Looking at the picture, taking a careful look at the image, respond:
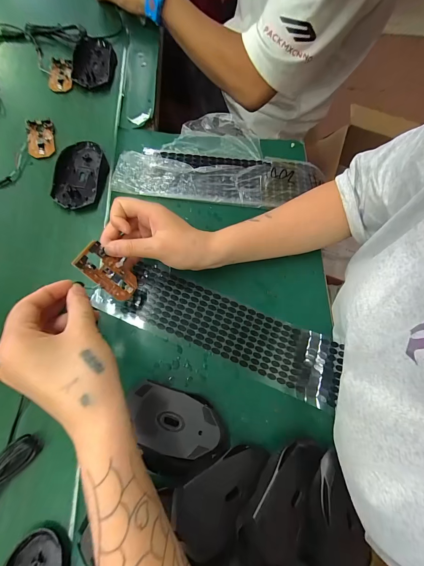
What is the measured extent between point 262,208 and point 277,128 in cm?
38.8

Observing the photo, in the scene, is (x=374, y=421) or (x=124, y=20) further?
(x=124, y=20)

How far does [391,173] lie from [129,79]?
1.429ft

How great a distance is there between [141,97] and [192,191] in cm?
20.6

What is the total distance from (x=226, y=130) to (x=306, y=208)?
7.93 inches

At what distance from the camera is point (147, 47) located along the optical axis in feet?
1.646

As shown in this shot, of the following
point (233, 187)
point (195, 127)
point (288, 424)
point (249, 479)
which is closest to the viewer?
point (249, 479)

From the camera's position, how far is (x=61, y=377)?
18.8cm

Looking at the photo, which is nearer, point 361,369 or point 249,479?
point 361,369

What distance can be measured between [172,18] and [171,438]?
63.3 centimetres

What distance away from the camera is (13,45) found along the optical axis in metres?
0.502

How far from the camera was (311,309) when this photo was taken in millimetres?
355

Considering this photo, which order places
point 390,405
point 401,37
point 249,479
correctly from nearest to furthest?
point 390,405
point 249,479
point 401,37

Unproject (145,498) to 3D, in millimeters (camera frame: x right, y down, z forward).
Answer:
(-44, 143, 182)

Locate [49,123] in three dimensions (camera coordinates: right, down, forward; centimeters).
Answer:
(-25.6, -25.1, 43.2)

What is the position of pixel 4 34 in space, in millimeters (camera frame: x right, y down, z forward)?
(-373, -445, 492)

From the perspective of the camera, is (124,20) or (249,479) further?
(124,20)

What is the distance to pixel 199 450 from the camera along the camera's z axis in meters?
0.280

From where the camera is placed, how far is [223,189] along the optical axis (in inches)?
15.85

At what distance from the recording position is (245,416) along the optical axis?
12.41 inches

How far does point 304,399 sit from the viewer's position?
32.3 cm

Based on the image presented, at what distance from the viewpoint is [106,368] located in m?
0.202

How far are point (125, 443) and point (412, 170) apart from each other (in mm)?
337
